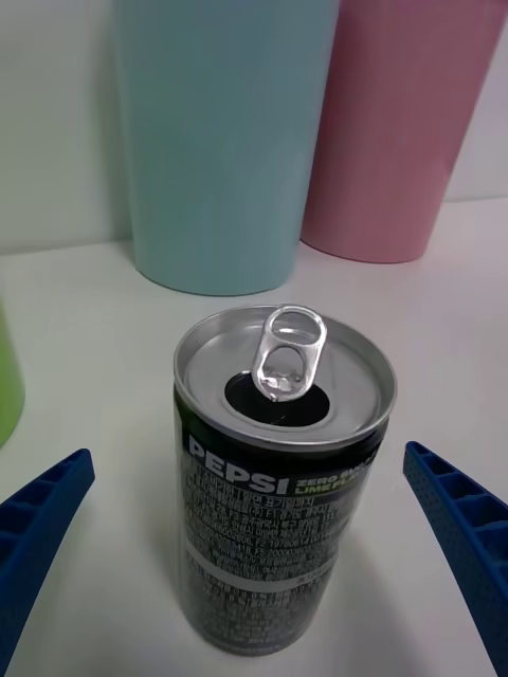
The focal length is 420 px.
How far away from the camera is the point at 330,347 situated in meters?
0.112

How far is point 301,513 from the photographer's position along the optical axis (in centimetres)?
9.0

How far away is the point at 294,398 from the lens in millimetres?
93

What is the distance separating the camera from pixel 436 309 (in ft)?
1.129

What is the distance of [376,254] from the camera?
412mm

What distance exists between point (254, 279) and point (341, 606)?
24.0 cm

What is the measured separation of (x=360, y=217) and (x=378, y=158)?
0.178ft

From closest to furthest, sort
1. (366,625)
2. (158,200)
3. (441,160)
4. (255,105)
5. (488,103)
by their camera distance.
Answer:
(366,625) → (255,105) → (158,200) → (441,160) → (488,103)

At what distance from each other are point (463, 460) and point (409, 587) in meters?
0.078

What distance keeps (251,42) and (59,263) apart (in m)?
0.237

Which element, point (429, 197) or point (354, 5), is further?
point (429, 197)

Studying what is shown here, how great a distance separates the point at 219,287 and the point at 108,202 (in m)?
0.158

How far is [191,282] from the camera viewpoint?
13.00 inches

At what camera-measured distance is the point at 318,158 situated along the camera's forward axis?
394 millimetres

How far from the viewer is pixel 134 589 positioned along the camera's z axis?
0.477 ft

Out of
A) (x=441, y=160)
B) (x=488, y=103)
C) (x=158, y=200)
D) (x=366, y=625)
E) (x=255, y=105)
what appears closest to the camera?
(x=366, y=625)

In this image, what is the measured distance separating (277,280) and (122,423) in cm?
19.1

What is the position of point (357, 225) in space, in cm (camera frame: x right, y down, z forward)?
(10.1, -11.1, 40.2)

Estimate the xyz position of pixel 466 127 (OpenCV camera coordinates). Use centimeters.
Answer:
(19.2, -19.1, 36.9)

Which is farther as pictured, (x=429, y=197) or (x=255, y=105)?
(x=429, y=197)

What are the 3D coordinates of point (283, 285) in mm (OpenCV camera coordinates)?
(27, -49, 363)

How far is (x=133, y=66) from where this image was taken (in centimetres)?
26.5
